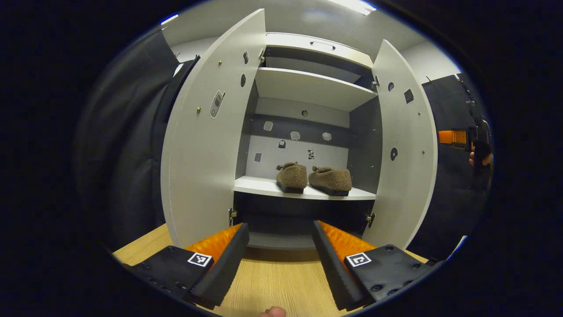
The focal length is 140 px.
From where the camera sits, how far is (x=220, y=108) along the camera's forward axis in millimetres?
218

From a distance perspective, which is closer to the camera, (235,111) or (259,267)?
(235,111)

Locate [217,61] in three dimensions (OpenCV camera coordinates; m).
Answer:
(-0.099, -0.177, 0.151)

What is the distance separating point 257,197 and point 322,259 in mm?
603

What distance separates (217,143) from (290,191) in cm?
24.5

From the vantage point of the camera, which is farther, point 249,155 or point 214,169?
point 249,155

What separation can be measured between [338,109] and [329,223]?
664 millimetres

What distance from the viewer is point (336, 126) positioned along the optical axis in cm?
66.7

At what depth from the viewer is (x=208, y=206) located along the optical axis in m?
0.221

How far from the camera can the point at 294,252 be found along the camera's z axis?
0.481m

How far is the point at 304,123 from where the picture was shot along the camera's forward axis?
0.659 m

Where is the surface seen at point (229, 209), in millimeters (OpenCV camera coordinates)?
(-143, 154, 354)

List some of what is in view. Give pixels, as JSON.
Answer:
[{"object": "shoe cabinet", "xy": [308, 52]}, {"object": "bench", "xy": [272, 282]}]

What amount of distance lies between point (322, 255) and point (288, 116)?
2.157 feet

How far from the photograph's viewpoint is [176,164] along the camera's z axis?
0.415 ft

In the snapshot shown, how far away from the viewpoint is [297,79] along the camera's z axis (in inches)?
18.28

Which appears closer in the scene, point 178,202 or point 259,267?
point 178,202

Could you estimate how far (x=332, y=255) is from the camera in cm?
7.5
